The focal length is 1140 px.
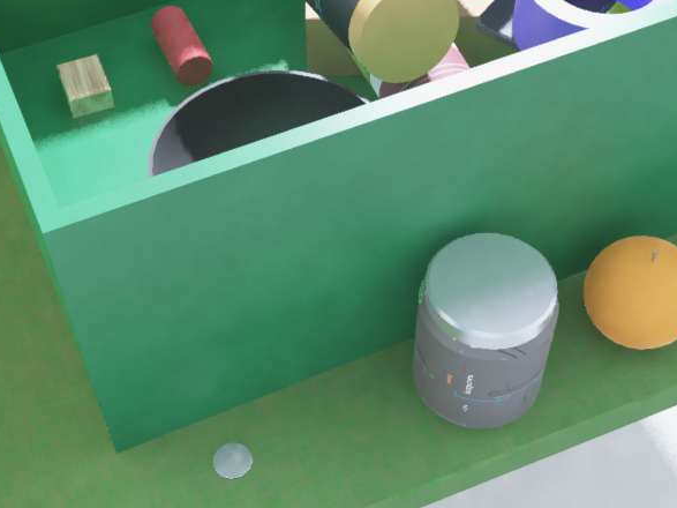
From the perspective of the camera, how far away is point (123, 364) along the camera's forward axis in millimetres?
642

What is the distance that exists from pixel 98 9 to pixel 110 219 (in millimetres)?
442

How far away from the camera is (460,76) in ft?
1.959

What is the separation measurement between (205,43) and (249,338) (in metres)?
0.345

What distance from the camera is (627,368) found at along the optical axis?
2.447ft

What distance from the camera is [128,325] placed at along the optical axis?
2.024ft

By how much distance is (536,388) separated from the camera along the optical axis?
0.709 meters

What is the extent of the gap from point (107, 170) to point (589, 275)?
0.360 metres

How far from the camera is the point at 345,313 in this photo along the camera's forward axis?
2.306 ft

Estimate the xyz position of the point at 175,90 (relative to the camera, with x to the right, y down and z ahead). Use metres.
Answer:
(-0.129, -0.129, 0.902)

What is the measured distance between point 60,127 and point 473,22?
327 mm

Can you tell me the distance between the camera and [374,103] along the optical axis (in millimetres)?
586

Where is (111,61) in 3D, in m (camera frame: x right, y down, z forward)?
(-0.185, -0.156, 0.923)

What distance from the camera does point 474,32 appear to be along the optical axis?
0.875m
